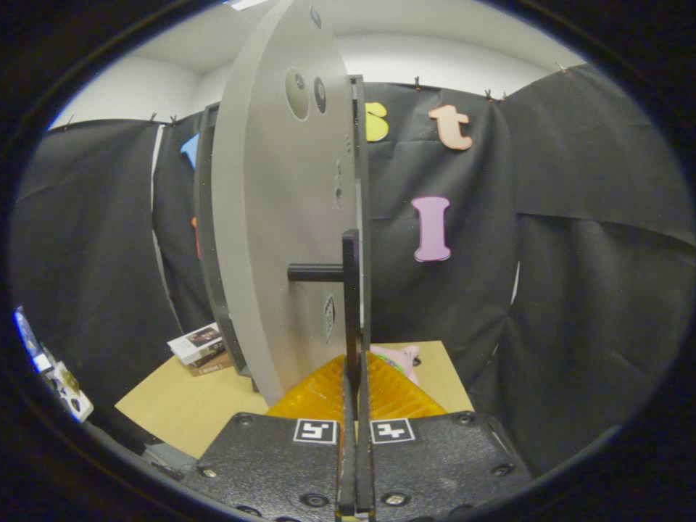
greater camera distance (the pink shoe located at [402, 360], pixel [399, 172]) = Pixel [399, 172].
pixel [413, 118] rearward offset from the light wooden desk located at [199, 406] = 13.8 in.
lens-to-pixel [204, 137] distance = 16.1 in.
